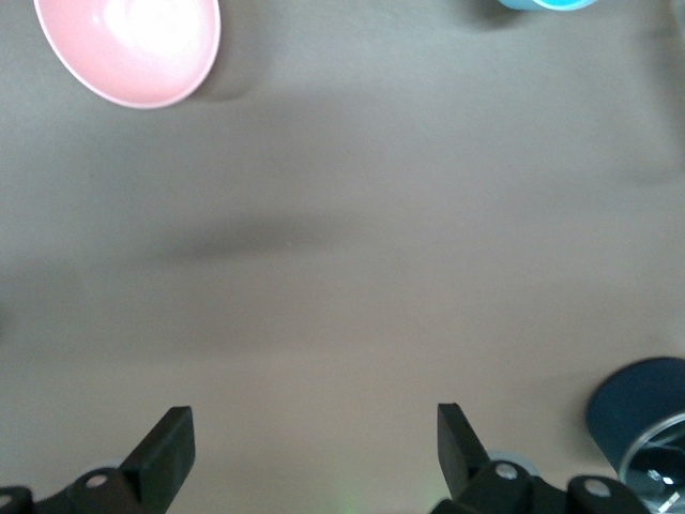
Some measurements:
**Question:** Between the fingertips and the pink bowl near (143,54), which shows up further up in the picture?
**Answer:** the pink bowl near (143,54)

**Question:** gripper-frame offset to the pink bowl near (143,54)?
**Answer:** left 15.9 cm, up 21.1 cm and forward 21.4 cm

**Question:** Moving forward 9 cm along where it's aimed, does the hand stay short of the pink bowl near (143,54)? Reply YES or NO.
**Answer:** YES

